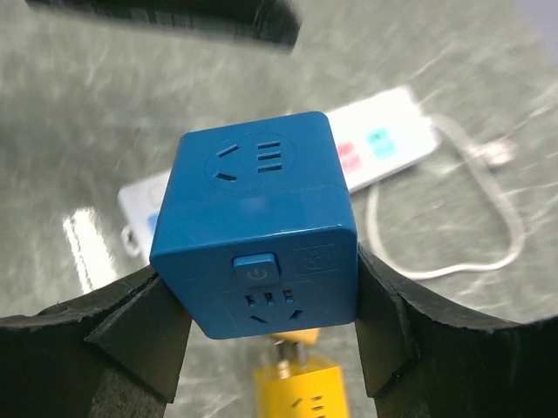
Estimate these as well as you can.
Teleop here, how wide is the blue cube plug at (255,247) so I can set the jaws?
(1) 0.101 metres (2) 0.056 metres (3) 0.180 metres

(2) 0.056 metres

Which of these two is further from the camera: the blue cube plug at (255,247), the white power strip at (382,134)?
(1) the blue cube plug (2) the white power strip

(2) the white power strip

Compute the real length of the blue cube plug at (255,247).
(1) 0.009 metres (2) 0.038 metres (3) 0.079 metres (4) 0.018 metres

(3) 0.079 metres

